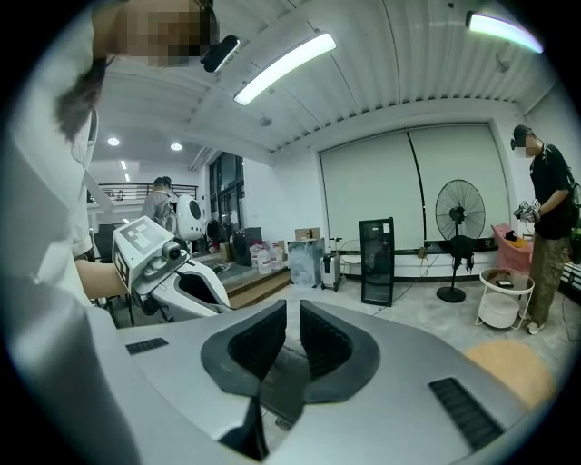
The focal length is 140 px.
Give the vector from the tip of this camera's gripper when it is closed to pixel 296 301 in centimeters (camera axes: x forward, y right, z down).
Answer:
(176.5, 5.0, 91.7)

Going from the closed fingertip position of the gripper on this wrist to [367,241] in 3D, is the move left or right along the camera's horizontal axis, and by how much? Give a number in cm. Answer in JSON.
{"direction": "right", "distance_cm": 87.1}

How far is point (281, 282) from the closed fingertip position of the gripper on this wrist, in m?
2.40

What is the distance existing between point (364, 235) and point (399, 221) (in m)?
1.12

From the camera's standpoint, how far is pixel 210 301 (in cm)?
18.4

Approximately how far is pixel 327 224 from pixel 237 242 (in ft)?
6.85

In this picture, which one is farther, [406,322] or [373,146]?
[373,146]

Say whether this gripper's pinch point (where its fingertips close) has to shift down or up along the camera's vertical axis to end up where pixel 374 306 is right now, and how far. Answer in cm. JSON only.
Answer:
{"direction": "down", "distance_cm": 84.3}

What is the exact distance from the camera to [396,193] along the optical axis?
1966 millimetres

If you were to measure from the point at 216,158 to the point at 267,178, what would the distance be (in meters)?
4.45

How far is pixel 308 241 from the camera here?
223.2 centimetres

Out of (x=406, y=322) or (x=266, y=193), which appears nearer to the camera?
(x=406, y=322)

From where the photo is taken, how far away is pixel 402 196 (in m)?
1.91

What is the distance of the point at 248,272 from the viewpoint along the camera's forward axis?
100.99 inches

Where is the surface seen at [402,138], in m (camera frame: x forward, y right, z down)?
(1.713, 1.906, -1.676)

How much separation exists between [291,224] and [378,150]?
2.28 m

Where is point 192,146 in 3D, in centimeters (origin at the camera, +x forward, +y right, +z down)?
(461.9, -449.0, -388.6)

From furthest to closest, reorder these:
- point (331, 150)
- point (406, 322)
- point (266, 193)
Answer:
point (266, 193) → point (331, 150) → point (406, 322)

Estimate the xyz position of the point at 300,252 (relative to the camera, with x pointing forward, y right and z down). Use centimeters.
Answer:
(231.5, 12.8, 30.3)

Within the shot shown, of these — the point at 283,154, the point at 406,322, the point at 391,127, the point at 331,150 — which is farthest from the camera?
the point at 283,154

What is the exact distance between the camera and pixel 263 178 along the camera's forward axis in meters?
3.40

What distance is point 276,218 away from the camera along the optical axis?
328.1cm

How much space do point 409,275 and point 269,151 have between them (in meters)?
3.81

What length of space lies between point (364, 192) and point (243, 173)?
3.45 m

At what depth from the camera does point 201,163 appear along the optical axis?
5.89 m

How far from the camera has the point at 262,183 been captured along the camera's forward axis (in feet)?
11.31

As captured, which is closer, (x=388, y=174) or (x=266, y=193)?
(x=388, y=174)
